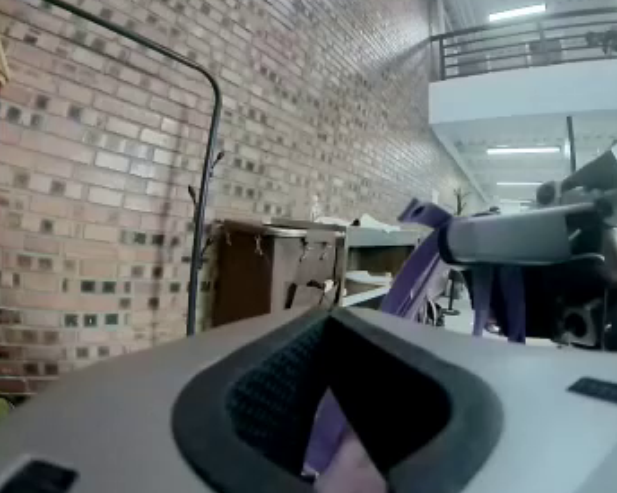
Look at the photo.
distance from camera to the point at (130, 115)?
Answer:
Roughly 79 cm
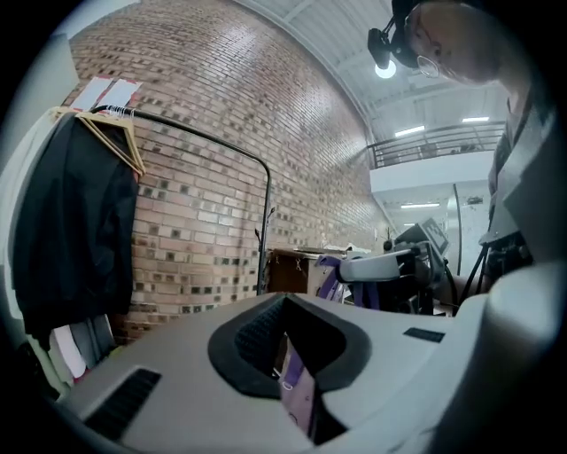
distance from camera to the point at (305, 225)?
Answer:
Roughly 127 cm
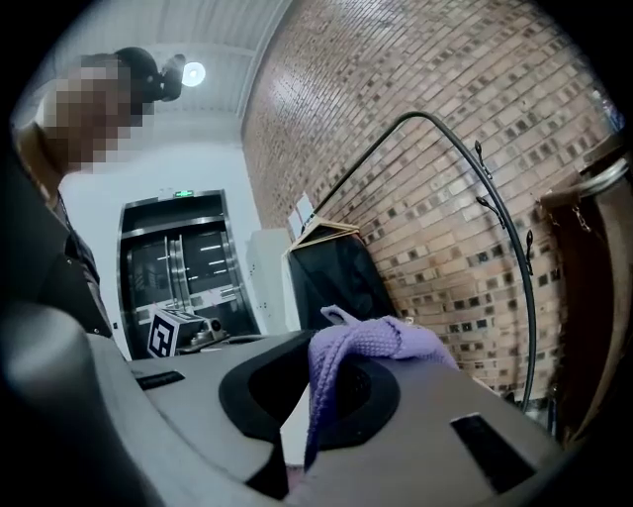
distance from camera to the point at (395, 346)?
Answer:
Roughly 8 cm
